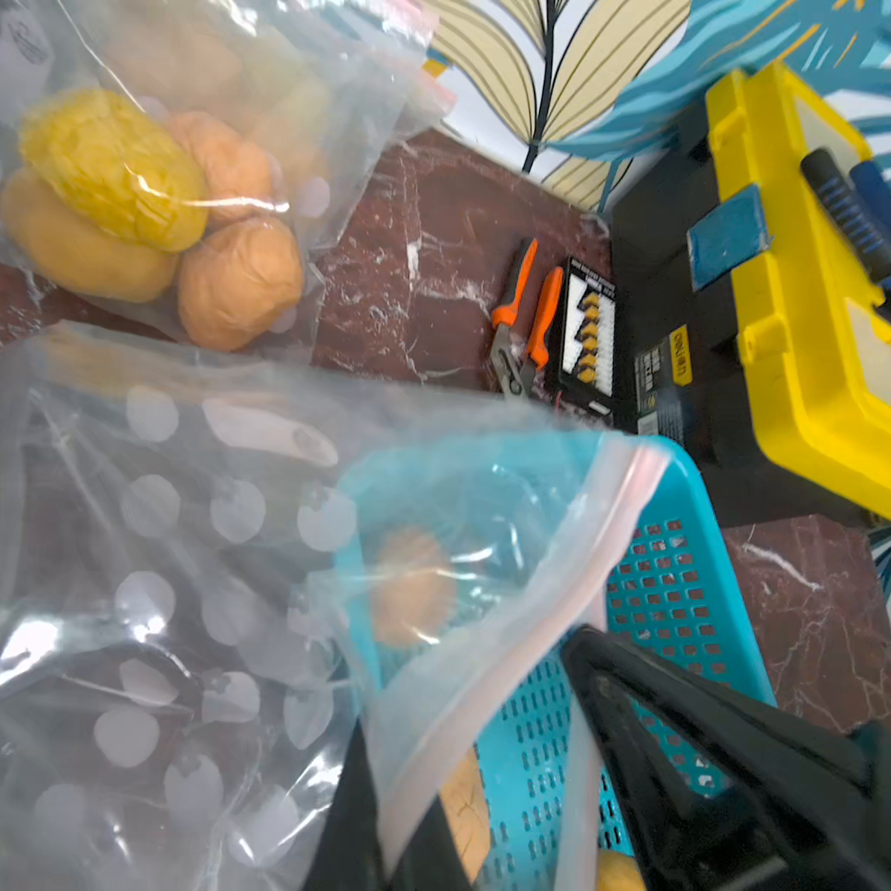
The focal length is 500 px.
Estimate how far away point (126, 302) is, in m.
0.314
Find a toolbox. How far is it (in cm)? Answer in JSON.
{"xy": [778, 369], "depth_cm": 32.8}
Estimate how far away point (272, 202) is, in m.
0.288
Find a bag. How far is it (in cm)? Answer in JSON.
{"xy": [144, 150], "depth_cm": 23.2}
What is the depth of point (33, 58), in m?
0.250
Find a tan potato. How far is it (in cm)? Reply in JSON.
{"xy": [90, 261], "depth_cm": 26.8}
